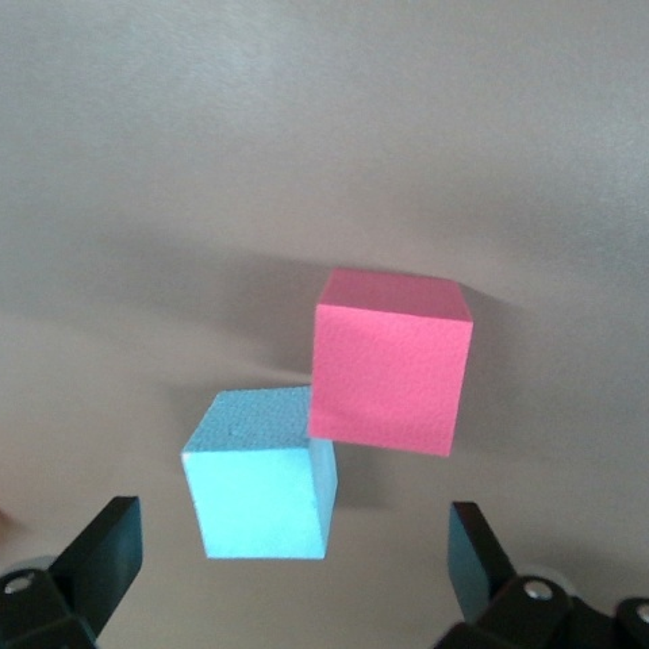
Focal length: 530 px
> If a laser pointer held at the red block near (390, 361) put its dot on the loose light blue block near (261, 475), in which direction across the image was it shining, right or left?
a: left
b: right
a
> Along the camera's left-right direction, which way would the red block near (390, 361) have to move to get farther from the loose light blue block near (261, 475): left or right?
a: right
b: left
a
